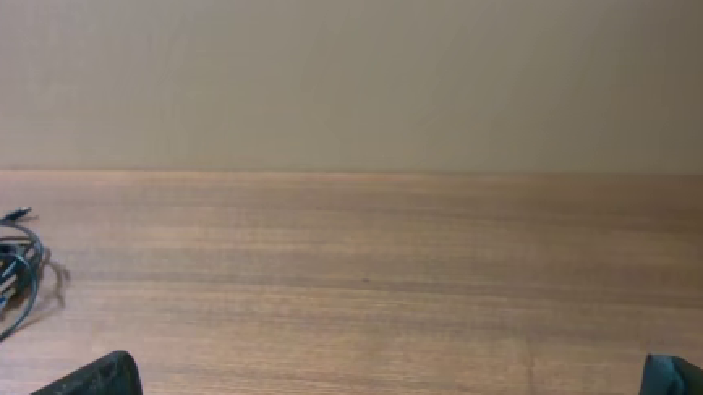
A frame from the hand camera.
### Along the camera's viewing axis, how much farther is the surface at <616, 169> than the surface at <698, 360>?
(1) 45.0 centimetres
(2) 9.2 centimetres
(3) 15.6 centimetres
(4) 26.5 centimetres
4

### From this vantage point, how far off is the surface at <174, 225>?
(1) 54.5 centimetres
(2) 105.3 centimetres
1

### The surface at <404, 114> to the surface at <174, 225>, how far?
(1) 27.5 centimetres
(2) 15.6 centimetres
1

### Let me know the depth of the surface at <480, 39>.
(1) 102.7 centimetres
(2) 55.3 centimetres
2

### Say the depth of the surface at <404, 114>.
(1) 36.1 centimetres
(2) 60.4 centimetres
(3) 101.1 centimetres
2

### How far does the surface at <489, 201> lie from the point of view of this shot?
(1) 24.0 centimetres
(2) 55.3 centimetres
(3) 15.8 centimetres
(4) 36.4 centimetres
2

